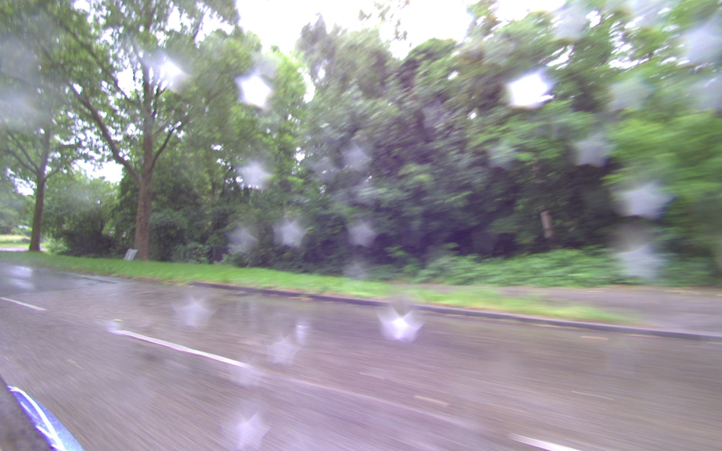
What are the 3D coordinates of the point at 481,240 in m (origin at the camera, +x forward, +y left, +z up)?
(15.14, -4.58, -0.54)

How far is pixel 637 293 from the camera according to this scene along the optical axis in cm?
779

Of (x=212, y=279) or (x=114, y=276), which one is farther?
(x=114, y=276)

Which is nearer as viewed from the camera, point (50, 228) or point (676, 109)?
point (676, 109)

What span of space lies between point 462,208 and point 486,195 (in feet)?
8.47

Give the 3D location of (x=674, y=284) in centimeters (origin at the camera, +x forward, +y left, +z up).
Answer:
(883, -696, -128)

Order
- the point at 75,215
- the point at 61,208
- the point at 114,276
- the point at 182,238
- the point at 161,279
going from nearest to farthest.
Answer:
the point at 161,279, the point at 114,276, the point at 182,238, the point at 75,215, the point at 61,208

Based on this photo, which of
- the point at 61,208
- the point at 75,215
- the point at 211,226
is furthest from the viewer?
the point at 61,208

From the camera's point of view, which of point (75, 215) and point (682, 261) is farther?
point (75, 215)

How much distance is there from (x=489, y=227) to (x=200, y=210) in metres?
25.3

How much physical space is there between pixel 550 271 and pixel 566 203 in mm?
8478

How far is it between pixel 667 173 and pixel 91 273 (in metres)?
18.1

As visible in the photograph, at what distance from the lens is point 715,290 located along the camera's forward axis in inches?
308

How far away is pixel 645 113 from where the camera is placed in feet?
32.3

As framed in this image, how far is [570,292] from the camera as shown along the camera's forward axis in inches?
326

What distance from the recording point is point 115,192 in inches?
1410

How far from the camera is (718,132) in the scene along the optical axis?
9040 millimetres

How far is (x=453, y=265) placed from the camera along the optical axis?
12.3 meters

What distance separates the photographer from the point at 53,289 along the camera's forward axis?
10114mm

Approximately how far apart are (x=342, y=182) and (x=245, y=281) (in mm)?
8370

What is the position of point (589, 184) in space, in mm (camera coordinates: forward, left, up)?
(14019, -8080, 1412)

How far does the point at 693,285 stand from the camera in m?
8.92

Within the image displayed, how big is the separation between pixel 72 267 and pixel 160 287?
796cm
